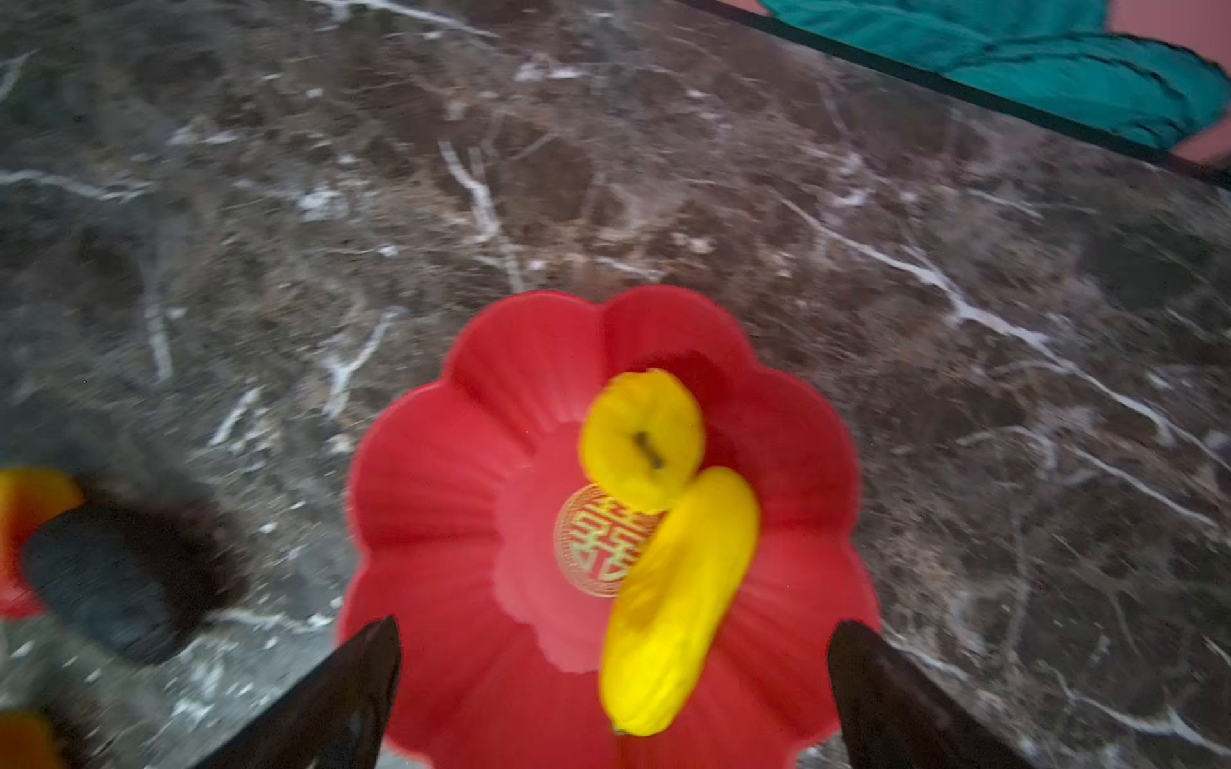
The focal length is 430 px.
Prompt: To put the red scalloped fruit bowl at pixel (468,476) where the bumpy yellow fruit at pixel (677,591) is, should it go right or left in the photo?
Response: right

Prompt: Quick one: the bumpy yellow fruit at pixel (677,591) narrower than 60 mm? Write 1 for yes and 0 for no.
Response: 1

